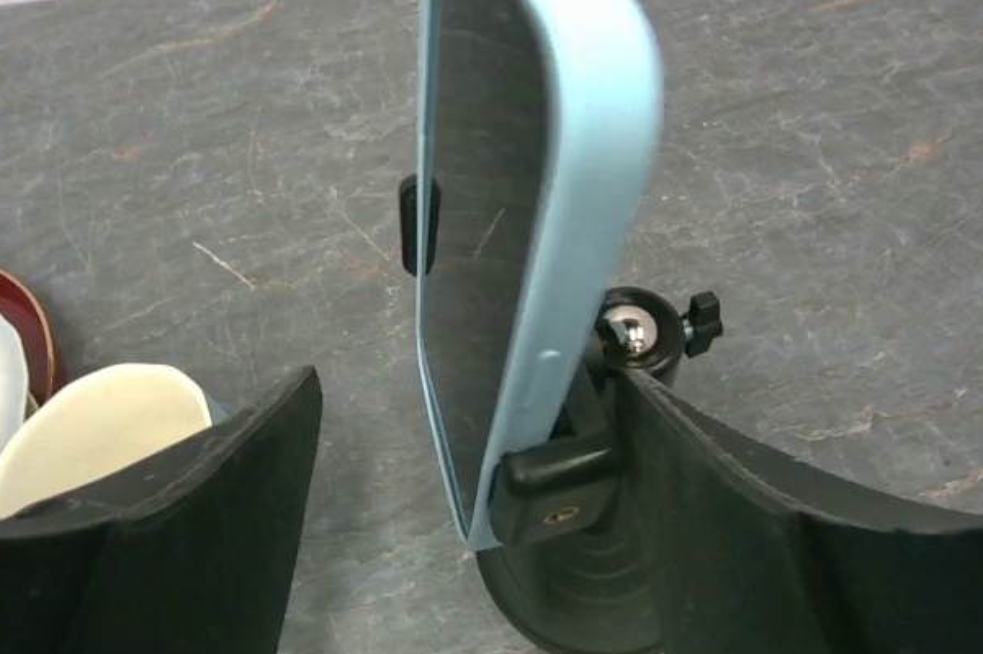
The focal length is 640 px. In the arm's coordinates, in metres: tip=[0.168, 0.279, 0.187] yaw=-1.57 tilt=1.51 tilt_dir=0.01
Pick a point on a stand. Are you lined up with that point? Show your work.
Stand: at (566, 610)
Where the gripper would land if lowered straight down: (528, 567)
Offset right in the picture ≈ 0.015 m
Offset up in the picture ≈ -0.016 m
Picture right, in the arm's axes = (cos(yaw), sin(yaw)) = (cos(-1.57), sin(-1.57)) = (0.001, -1.000)
Picture up, in the arm's axes = (-sin(yaw), cos(yaw)) = (1.000, 0.001)
Move = offset right · picture right + offset up · picture up = 0.015 · (0.001, -1.000) + (-0.016) · (1.000, 0.001) = (-0.016, -0.015) m
Target = tip + move = (0.168, 0.279) + (-0.016, -0.015) = (0.152, 0.264) m
Length of the move = √((-0.016)² + (-0.015)²) = 0.022 m
Lined up (within 0.02 m)? 0.022 ≥ 0.02, so no
